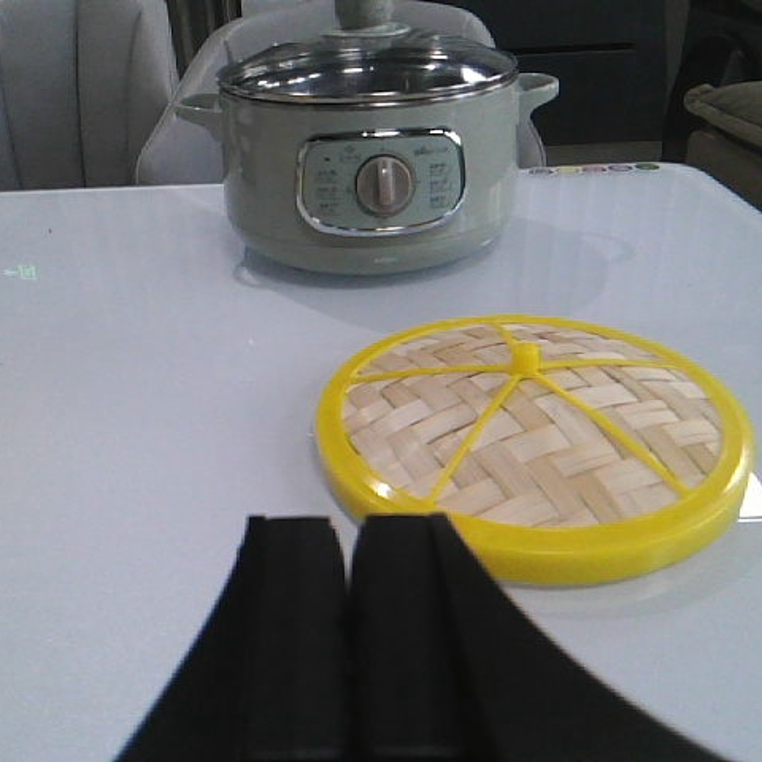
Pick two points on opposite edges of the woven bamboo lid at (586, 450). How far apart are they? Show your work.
Physical size ≈ 20.5 cm
Edges: (321, 450), (751, 450)
Size in the image = 751 − 321 = 430 px
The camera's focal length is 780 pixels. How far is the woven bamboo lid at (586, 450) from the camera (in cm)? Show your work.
Depth = focal length × physical size ÷ size in the image = 780 × 20.5 ÷ 430 = 37.2 cm
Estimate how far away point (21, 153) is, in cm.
148.1
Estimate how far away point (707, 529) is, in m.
0.339
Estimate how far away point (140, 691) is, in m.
0.295
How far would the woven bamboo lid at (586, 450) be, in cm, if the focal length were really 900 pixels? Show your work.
Depth = focal length × physical size ÷ size in the image = 900 × 20.5 ÷ 430 = 42.9 cm
